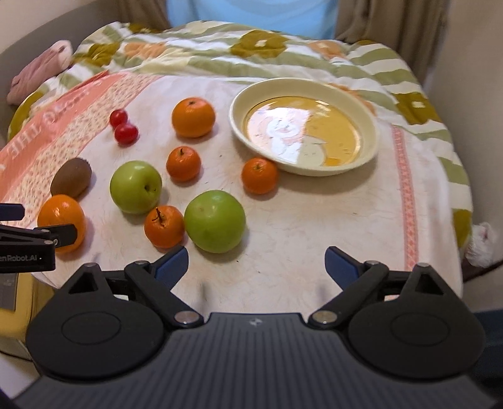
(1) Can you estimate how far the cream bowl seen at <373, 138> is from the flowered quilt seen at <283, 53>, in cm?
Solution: 69.4 cm
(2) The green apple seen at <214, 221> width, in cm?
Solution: 5.0 cm
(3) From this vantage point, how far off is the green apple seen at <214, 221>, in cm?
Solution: 17.7 cm
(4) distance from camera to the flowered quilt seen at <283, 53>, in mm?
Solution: 777 mm
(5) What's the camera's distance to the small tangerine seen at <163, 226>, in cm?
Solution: 18.9 cm
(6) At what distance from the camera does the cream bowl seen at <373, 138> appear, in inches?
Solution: 10.4 in
